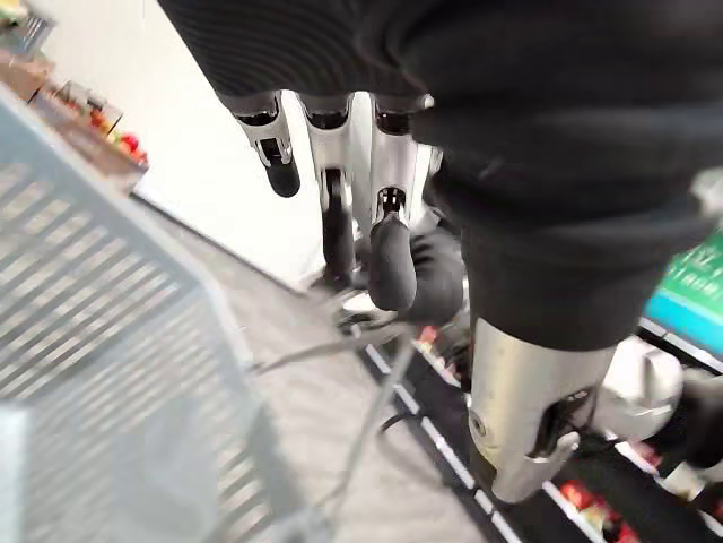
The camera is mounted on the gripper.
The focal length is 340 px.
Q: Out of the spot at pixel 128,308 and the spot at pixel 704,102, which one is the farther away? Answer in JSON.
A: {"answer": "spot at pixel 128,308"}
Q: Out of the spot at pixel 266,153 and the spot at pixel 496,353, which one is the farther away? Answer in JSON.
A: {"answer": "spot at pixel 266,153"}
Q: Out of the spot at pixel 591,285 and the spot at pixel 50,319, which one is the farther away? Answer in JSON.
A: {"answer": "spot at pixel 50,319"}
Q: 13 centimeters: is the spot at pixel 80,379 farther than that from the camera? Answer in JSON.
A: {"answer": true}
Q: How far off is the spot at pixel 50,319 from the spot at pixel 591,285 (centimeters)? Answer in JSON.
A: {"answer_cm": 33.9}
